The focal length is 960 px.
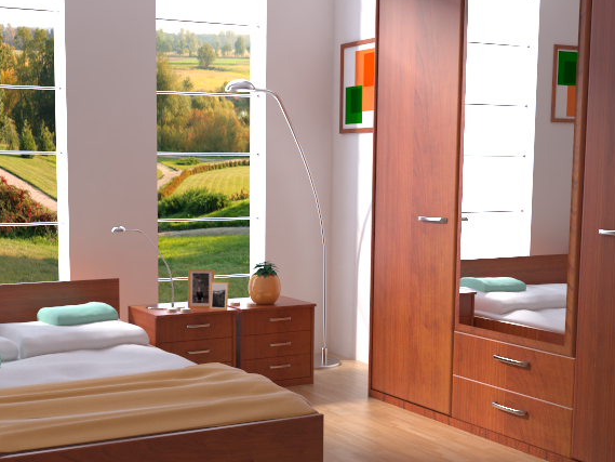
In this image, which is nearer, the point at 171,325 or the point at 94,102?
the point at 171,325

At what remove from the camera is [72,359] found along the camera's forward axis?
13.3ft

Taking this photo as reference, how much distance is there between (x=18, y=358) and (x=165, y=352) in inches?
25.6

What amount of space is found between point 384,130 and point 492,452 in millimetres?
1608

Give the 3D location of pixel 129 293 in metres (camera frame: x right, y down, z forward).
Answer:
(-0.98, 0.34, 5.21)

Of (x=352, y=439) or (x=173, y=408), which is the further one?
(x=352, y=439)

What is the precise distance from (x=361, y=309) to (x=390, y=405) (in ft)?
3.57

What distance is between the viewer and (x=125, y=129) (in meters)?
5.15

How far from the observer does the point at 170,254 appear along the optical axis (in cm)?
735

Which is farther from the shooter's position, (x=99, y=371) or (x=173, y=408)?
(x=99, y=371)

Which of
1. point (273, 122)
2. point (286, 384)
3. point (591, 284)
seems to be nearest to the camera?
point (591, 284)

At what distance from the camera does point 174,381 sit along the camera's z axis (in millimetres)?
3504

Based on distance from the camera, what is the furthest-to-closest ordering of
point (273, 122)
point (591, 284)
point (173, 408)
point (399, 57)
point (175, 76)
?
point (175, 76), point (273, 122), point (399, 57), point (591, 284), point (173, 408)

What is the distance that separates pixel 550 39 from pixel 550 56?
0.06 metres

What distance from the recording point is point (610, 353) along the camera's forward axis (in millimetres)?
3515

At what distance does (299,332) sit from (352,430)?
3.04ft

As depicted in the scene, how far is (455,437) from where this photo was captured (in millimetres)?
4076

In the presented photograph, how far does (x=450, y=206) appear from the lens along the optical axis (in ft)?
13.9

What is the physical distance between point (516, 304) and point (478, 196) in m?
0.49

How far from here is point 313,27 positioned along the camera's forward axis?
5733 millimetres

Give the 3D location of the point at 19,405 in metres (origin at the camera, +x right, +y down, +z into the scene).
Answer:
(-0.96, 0.58, 3.11)

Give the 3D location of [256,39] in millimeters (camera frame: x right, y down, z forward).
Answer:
(-301, -1113, 5661)

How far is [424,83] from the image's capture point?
437 cm
